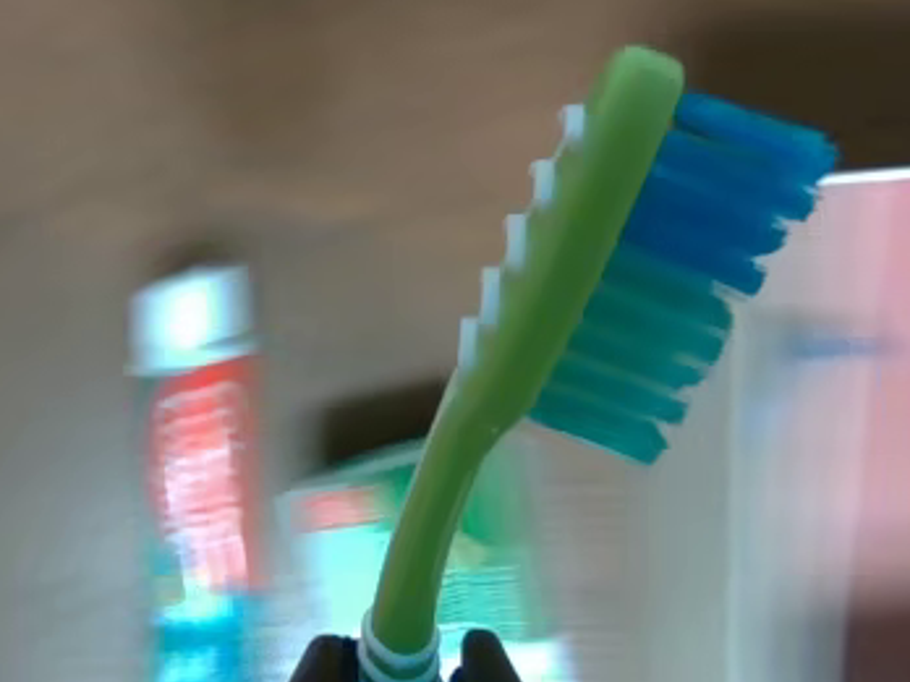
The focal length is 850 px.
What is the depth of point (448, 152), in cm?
25.3
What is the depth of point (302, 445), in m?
0.263
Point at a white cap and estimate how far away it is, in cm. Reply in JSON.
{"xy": [192, 309], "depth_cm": 23.2}
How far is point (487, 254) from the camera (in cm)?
26.1
